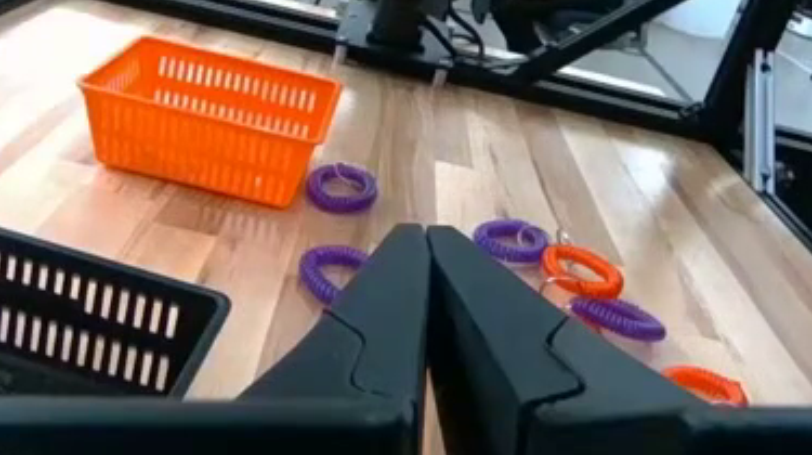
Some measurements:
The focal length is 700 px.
(1) In which horizontal direction in the image should the gripper be moved to increase its clearance from the orange-red keychain near 598,289?
A. left
B. right
Solution: A.
(2) From the orange-red keychain near 598,289, which vertical direction in the image leads to the orange basket near 208,120? Pick up or down.
A. up
B. down
Solution: A.
(3) Would the orange basket near 208,120 need to be nudged right or left to be horizontally centred in the image?
A. left
B. right
Solution: B.
